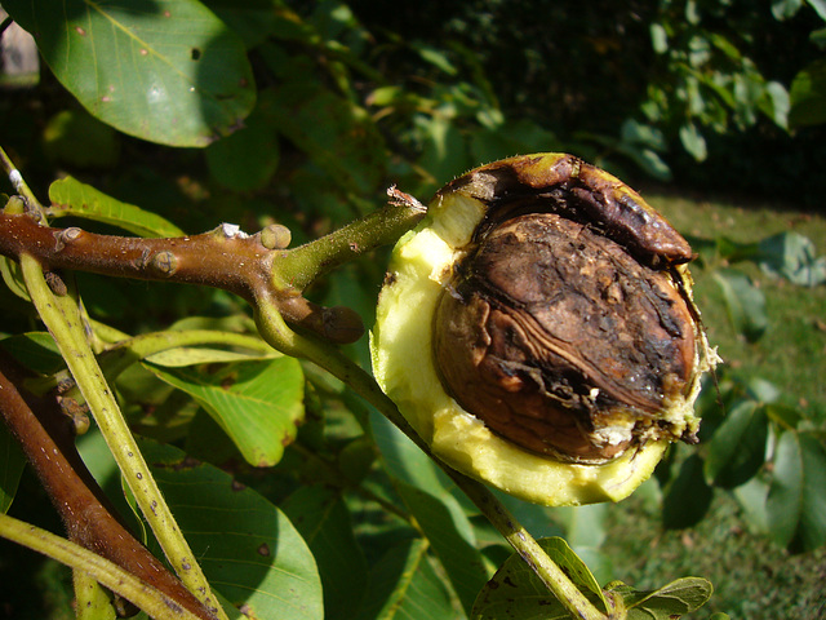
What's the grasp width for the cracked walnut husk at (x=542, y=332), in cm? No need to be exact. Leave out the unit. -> 5
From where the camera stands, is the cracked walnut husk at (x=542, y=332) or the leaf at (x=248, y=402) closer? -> cracked walnut husk
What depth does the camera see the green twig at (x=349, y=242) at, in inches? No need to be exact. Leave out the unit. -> 4
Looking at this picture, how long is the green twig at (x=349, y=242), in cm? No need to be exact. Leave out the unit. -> 2
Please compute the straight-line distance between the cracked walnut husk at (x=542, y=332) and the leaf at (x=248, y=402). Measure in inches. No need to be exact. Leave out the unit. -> 3
